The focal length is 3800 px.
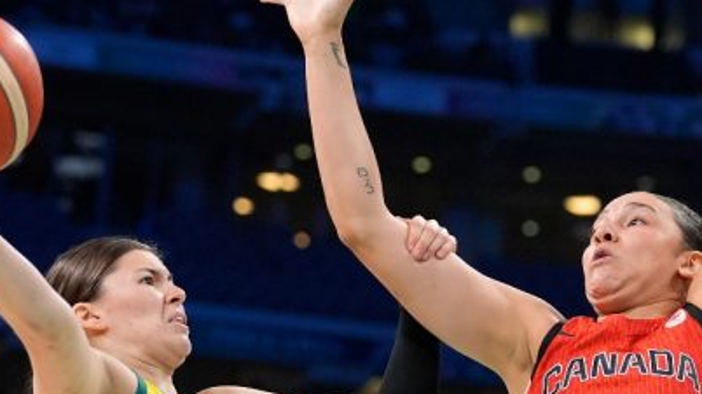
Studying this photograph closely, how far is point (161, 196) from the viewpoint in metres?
57.5

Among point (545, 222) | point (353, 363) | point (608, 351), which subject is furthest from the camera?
point (545, 222)

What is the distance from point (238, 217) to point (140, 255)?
164ft

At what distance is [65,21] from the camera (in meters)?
51.8

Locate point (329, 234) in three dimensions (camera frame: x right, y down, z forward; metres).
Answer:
(-0.33, 0.57, 58.17)

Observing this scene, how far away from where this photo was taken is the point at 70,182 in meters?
55.7

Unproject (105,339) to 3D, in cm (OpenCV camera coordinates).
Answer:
(-57, 33, 885)

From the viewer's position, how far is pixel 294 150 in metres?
59.1

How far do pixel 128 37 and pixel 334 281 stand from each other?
4598 millimetres

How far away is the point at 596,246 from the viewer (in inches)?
339

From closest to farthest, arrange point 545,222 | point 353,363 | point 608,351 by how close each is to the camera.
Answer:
point 608,351, point 353,363, point 545,222

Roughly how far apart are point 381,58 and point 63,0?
15.8 ft

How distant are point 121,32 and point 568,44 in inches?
369

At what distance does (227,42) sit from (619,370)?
44.9 meters

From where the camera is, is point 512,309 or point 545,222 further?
point 545,222

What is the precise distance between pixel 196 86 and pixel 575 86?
274 inches

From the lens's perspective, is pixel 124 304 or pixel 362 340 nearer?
pixel 124 304

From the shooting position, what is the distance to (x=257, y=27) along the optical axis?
5441 cm

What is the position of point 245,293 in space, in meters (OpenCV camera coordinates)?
(-1.42, 1.31, 51.31)

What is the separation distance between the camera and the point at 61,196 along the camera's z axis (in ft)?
180

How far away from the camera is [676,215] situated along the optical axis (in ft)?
28.7

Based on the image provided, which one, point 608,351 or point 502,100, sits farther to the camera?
point 502,100

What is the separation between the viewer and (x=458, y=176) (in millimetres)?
60827
